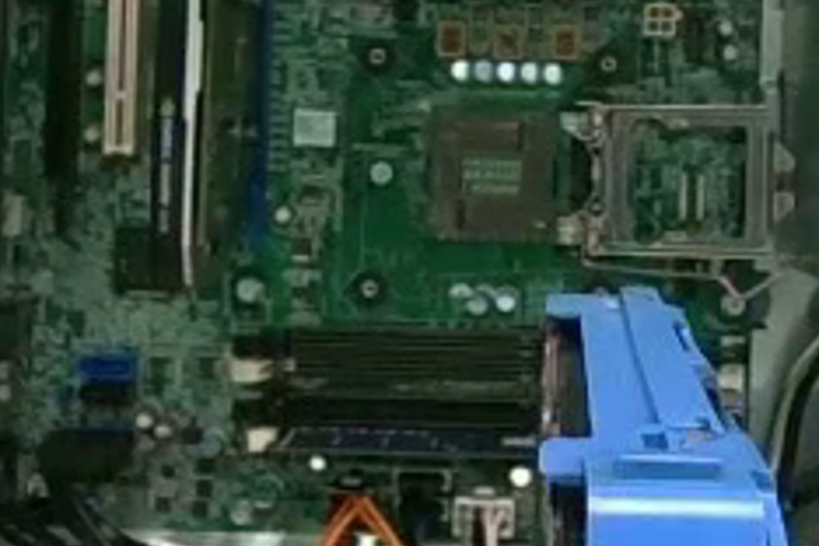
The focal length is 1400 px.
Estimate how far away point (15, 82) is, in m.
0.446
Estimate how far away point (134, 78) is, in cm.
43.6
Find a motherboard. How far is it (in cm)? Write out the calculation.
Location: (351, 103)
Endpoints: (4, 143), (773, 178)
Size in the image = sqrt((773 - 4)^2 + (178 - 143)^2) = 770 px
Physical size: about 24.6 cm
Distance from the camera = focal length * physical size / size in the image = 1400 * 24.6 / 770 = 44.7 cm
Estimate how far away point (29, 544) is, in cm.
39.8
